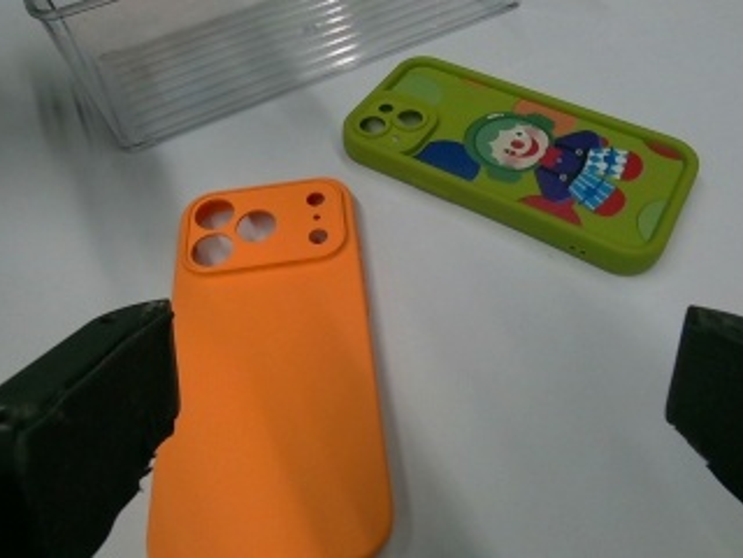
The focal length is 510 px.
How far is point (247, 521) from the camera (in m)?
0.152
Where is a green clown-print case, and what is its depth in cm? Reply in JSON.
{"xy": [579, 177], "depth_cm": 21.8}
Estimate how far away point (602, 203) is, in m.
0.209
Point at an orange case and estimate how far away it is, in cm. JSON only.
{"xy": [270, 473], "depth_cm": 15.9}
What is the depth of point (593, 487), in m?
0.163
